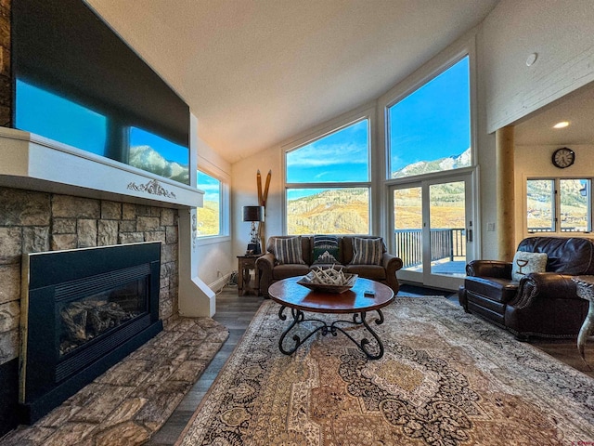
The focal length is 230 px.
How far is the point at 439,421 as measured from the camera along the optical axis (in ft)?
3.98

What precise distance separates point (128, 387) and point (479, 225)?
4365 millimetres

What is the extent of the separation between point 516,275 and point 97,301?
402 cm

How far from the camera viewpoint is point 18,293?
124 centimetres

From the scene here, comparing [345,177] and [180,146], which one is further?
[345,177]

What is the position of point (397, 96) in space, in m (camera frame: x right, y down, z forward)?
(1.86, -2.34, 4.31)

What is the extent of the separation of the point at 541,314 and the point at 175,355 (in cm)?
315

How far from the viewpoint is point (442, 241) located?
3902 millimetres

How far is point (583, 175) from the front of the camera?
412cm

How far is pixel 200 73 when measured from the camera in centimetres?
231

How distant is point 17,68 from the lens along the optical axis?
108cm

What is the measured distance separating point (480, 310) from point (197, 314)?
3136 millimetres

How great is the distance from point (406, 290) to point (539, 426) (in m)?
2.78

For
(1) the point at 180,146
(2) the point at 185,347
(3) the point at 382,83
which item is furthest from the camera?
(3) the point at 382,83

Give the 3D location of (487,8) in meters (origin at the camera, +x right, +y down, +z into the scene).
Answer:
(2.52, -2.83, 3.09)

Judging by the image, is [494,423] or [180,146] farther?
[180,146]

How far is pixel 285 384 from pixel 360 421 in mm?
499

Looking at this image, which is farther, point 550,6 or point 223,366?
point 550,6

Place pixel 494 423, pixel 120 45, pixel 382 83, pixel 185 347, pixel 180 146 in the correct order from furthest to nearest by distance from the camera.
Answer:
1. pixel 382 83
2. pixel 180 146
3. pixel 185 347
4. pixel 120 45
5. pixel 494 423

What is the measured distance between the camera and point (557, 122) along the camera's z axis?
333cm

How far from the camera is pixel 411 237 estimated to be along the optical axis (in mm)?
4285

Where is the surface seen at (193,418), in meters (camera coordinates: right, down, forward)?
(-0.55, 1.04, 1.24)

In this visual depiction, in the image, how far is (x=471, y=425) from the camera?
46.8 inches
